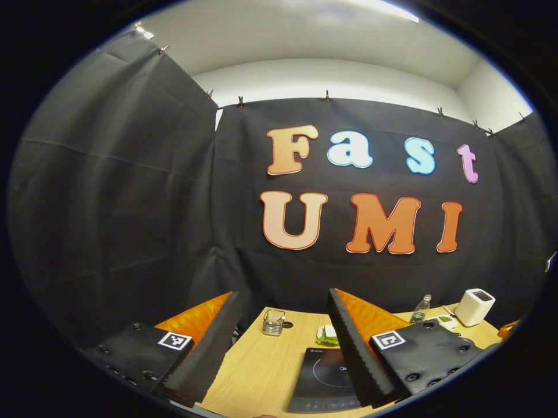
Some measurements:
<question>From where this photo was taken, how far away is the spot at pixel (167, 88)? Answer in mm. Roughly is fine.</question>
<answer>539 mm</answer>
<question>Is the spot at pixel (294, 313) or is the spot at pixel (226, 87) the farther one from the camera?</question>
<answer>the spot at pixel (226, 87)</answer>
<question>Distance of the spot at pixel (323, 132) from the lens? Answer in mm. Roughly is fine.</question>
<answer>866 mm</answer>
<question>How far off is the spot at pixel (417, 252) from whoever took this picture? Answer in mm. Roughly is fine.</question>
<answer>691 mm</answer>
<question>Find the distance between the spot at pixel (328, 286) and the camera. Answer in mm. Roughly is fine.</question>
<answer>809 mm</answer>
